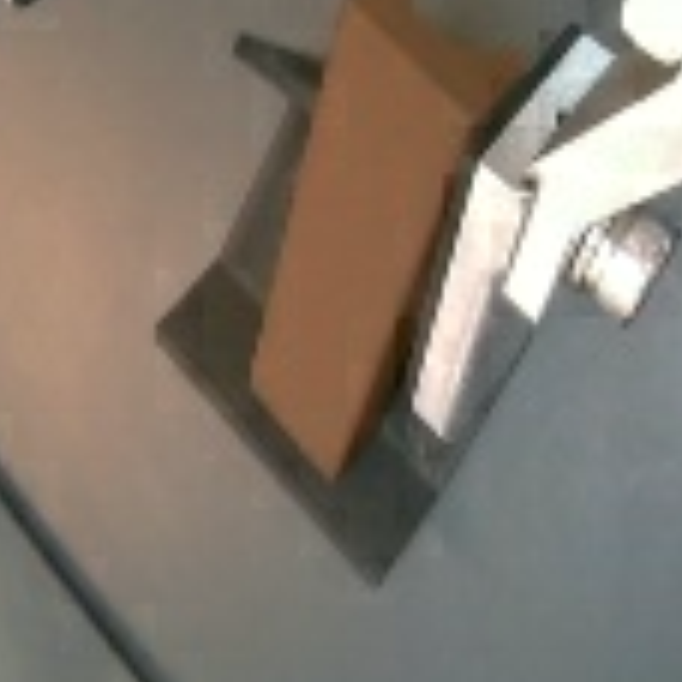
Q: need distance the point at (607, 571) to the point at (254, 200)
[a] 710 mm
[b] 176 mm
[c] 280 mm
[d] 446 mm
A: [b]
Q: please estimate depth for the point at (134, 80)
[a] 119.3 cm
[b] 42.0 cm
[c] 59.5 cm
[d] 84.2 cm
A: [b]
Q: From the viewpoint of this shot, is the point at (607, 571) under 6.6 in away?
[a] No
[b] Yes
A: [a]
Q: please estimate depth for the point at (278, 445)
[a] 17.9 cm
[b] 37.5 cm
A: [b]
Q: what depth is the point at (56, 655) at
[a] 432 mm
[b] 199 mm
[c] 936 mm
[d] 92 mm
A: [a]
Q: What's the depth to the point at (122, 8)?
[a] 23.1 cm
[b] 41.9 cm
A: [b]
